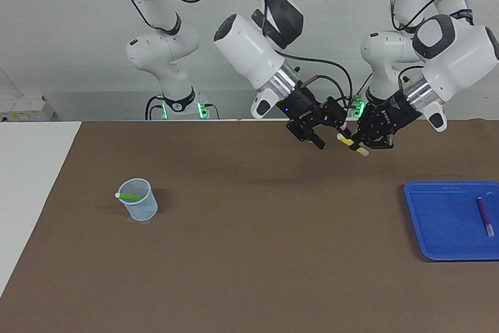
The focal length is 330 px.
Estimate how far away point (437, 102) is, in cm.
67.5
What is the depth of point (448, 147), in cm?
117.3
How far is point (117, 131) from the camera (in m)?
1.192
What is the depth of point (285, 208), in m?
1.020
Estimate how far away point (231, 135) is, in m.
1.198
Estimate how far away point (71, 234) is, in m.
0.957
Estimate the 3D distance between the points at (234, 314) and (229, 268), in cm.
12.6
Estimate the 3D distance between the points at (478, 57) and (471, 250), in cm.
56.8
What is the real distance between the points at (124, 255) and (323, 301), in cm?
56.4
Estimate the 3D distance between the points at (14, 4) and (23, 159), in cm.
85.5
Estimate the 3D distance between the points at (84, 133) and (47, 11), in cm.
76.1
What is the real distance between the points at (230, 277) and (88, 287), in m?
0.373
